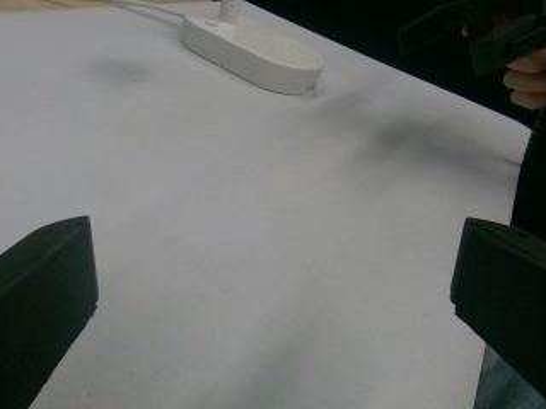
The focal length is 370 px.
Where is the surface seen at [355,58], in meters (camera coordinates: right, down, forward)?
(0.121, -0.216, 0.561)

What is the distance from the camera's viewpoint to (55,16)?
38.3cm

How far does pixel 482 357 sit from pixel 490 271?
0.156 meters

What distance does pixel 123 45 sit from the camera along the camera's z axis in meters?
0.376

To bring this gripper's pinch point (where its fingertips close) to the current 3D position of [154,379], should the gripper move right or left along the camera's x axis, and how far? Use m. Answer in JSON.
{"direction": "left", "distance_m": 0.047}

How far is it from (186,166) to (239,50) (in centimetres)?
18.7

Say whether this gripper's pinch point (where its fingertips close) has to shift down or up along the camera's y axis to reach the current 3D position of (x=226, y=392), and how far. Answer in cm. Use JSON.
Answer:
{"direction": "down", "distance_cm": 7.0}

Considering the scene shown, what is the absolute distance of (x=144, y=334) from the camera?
0.519 feet

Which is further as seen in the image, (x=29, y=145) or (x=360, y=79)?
(x=360, y=79)

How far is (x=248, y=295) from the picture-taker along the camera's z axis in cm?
19.1

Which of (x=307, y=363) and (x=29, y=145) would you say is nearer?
(x=307, y=363)

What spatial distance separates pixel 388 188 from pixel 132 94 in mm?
229

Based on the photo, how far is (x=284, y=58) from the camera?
38.6 cm

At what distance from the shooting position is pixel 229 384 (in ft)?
0.507

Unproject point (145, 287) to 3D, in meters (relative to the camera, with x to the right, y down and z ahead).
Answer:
(-0.062, 0.041, 0.176)

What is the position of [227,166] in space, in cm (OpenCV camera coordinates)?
(-3.4, -2.8, 27.0)

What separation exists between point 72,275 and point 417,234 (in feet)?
0.820

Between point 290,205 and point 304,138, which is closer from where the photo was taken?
point 290,205

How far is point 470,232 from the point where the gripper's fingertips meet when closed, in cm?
5.2

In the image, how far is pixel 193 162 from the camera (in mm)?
261

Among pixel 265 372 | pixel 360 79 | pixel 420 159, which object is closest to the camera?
pixel 265 372

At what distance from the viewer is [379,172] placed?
32.7 cm

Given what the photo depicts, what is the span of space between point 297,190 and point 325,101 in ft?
0.569

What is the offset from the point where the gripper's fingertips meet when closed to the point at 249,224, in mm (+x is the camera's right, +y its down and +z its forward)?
(-14, 5, 118)

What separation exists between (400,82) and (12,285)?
0.551 metres

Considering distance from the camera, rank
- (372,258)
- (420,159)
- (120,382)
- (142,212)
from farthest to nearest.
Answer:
(420,159)
(372,258)
(142,212)
(120,382)

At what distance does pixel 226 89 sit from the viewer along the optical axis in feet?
1.197
